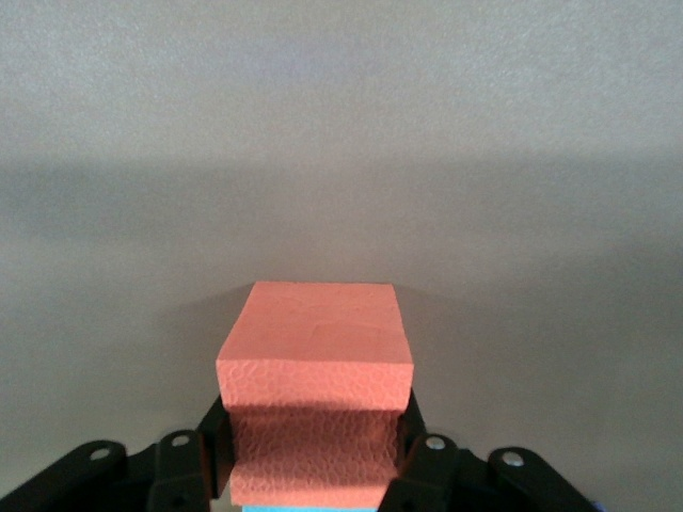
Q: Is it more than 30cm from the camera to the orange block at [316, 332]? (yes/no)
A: No
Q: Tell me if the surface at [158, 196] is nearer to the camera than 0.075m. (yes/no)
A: No
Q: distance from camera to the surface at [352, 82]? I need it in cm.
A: Approx. 15.2cm
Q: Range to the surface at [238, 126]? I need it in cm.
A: Approx. 15.7cm
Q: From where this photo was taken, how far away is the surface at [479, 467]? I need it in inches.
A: Approx. 4.4in
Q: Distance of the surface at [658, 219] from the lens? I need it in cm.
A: Approx. 17.0cm
